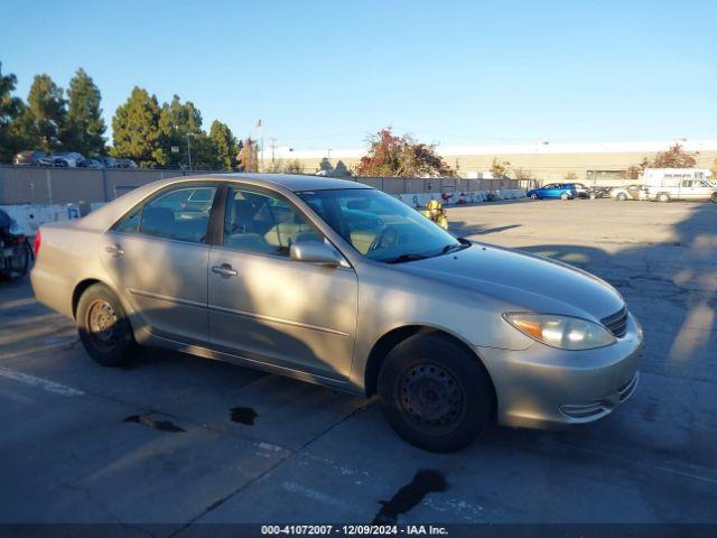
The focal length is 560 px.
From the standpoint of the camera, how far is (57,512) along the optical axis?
2768 mm

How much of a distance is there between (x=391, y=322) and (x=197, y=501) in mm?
1421

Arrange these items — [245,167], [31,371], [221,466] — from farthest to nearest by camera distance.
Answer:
1. [245,167]
2. [31,371]
3. [221,466]

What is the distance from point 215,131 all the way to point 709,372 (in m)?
69.4

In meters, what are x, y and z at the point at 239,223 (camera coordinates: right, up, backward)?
(-0.86, 0.33, -4.06)

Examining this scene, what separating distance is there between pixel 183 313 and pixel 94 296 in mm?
1012

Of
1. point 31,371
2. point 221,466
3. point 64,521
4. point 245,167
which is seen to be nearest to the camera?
point 64,521

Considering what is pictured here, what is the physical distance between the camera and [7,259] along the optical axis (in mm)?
7934

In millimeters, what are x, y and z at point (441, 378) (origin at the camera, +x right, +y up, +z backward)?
(486, -635, -3279)

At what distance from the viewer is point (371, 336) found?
3.43 m

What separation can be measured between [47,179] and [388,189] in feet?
66.2

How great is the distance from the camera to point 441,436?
3.32 m

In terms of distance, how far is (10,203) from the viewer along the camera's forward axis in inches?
562

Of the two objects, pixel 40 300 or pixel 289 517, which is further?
pixel 40 300

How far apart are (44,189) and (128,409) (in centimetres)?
1367

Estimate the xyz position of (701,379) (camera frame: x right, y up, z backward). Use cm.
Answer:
(287, -92, -470)

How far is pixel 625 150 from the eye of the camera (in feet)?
259

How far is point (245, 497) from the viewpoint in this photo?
2.93 m

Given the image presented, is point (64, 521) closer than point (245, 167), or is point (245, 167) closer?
point (64, 521)

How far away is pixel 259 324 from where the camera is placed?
151 inches

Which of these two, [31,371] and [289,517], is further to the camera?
[31,371]

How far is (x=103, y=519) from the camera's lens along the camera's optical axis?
2725 mm

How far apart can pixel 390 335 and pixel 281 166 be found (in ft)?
242
